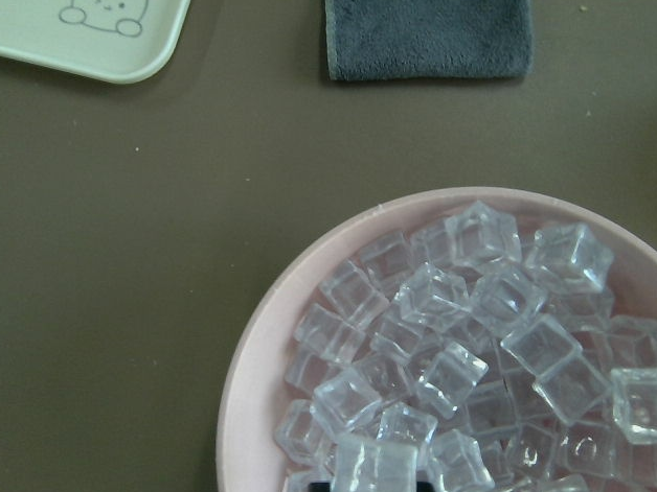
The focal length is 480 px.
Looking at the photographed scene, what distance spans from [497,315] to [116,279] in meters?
0.22

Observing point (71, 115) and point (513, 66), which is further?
point (71, 115)

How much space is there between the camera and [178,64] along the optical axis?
0.32 metres

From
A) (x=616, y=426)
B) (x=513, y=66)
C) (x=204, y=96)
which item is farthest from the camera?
(x=204, y=96)

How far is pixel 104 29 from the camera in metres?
0.32

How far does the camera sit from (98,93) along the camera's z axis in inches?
12.47

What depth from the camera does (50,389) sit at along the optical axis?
292mm

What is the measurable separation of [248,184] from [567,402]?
20.8 centimetres

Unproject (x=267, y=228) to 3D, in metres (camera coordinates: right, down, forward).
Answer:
(-0.038, -0.011, 0.297)

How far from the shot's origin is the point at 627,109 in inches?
11.43

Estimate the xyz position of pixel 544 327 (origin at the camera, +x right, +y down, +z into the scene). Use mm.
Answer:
(93, 35, 209)

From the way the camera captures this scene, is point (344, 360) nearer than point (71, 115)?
Yes

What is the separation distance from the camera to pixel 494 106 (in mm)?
296

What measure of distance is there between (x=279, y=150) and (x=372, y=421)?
0.17 m

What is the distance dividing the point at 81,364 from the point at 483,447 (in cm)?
23.3

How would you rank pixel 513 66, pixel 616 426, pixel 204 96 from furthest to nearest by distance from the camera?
pixel 204 96 → pixel 513 66 → pixel 616 426

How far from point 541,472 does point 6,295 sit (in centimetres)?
31.6

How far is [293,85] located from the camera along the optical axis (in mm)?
308

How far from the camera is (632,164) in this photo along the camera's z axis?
0.29 metres

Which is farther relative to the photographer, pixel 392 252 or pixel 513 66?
pixel 513 66

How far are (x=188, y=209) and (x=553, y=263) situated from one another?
0.21 meters

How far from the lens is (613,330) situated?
0.682 feet

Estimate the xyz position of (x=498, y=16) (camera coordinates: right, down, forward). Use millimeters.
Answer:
(102, -138, 289)
